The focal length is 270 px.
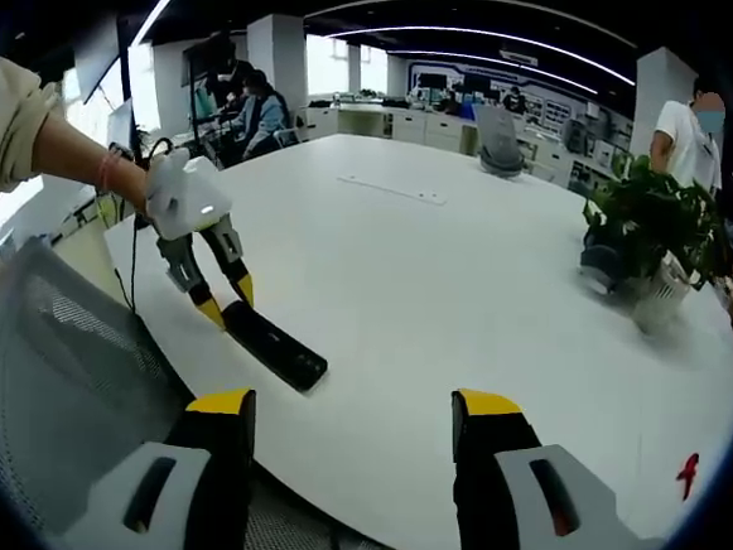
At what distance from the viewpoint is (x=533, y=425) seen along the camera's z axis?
0.199m

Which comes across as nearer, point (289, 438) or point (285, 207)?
point (289, 438)

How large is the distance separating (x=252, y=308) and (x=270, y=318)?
0.086 feet

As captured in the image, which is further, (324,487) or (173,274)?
(173,274)

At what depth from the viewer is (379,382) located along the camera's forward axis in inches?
9.77

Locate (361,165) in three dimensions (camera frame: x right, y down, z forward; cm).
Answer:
(-1.3, -34.1, 78.2)

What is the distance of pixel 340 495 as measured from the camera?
160 mm

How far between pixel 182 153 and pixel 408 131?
2726 millimetres

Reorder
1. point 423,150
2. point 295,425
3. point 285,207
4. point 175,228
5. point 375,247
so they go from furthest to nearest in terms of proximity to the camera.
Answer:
point 423,150, point 285,207, point 375,247, point 295,425, point 175,228

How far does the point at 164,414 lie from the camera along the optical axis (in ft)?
0.622

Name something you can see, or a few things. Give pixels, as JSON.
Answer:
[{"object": "potted plant", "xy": [652, 241]}]

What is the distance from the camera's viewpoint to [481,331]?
298 mm

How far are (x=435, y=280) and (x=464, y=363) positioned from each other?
0.451 feet

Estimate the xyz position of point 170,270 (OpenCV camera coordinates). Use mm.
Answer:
(-203, -4, 224)

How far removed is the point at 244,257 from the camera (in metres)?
0.401

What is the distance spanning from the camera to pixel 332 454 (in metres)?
0.189

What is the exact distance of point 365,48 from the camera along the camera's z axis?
431.2 cm

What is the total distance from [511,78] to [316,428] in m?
6.374
